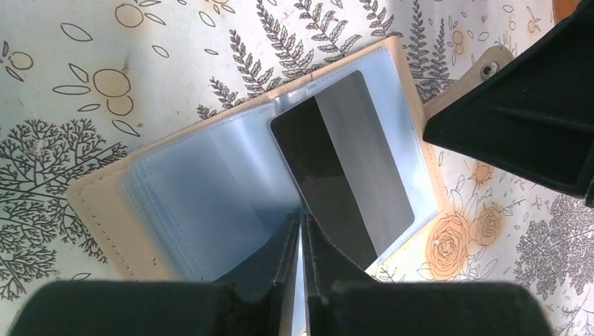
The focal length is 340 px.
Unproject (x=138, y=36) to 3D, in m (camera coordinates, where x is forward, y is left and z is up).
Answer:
(0.122, 0.055, 0.046)

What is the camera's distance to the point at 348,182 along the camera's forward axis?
16.2cm

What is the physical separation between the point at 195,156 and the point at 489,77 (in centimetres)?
13.8

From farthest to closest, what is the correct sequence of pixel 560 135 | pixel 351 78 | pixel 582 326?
pixel 582 326, pixel 351 78, pixel 560 135

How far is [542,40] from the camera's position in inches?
5.02

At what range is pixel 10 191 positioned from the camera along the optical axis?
0.108 m

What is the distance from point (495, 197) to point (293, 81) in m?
0.166

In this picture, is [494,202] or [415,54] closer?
[415,54]

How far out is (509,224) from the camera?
0.237 m

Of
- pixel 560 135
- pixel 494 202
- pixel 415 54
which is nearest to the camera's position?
pixel 560 135

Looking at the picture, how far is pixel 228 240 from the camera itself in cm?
13.5

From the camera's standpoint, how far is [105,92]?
11.8cm

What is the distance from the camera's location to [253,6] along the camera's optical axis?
14.0 centimetres

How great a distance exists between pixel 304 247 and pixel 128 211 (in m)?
0.062

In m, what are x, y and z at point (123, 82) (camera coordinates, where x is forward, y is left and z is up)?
(0.120, 0.060, 0.030)

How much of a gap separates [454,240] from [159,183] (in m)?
0.175

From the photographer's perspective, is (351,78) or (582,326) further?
(582,326)

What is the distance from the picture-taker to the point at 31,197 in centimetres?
11.0

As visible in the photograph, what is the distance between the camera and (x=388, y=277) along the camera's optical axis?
185mm

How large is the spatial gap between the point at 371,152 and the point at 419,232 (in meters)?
0.061

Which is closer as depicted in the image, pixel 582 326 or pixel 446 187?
pixel 446 187

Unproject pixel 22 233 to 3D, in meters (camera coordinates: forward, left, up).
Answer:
(0.110, 0.087, -0.021)

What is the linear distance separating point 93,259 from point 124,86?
0.202 ft
